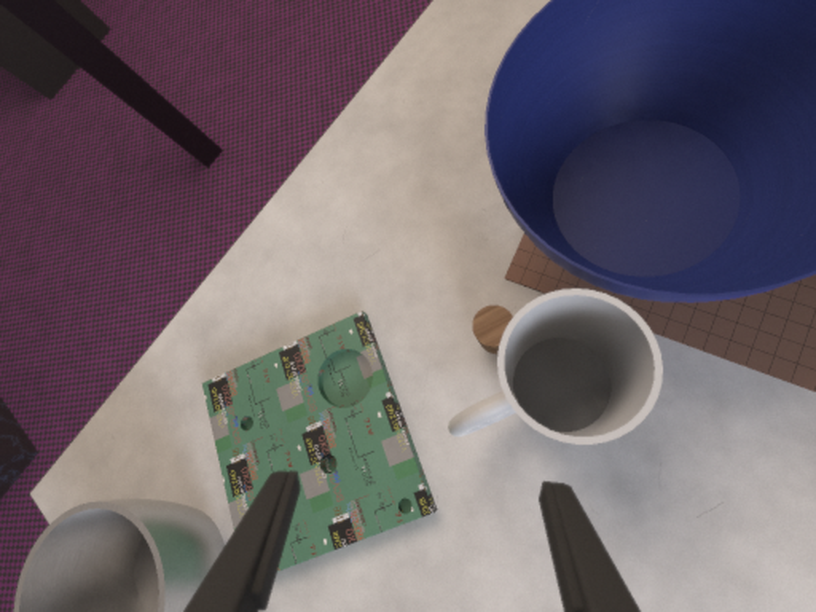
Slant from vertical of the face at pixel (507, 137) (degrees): 18 degrees
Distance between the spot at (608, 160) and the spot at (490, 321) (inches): 5.7 inches
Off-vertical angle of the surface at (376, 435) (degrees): 90 degrees
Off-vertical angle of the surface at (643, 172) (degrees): 90 degrees
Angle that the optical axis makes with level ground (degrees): 70 degrees
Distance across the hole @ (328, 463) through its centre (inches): 0.5 inches
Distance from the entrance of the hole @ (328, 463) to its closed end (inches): 0.4 inches
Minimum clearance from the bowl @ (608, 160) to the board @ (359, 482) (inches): 5.2 inches
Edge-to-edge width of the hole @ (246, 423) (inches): 0.4 inches
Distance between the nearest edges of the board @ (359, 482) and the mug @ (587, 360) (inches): 1.9 inches
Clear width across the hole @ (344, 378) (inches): 1.7 inches
